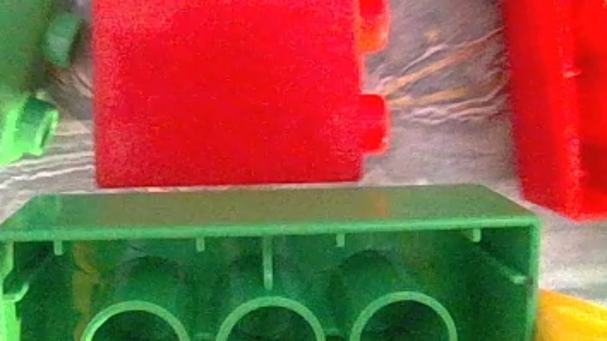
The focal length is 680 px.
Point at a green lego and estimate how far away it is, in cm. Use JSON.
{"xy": [204, 336], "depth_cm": 8.9}
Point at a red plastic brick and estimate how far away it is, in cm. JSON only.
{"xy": [227, 79], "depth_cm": 9.5}
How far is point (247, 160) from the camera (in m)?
0.096
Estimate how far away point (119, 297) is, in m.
0.080
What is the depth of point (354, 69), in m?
0.096
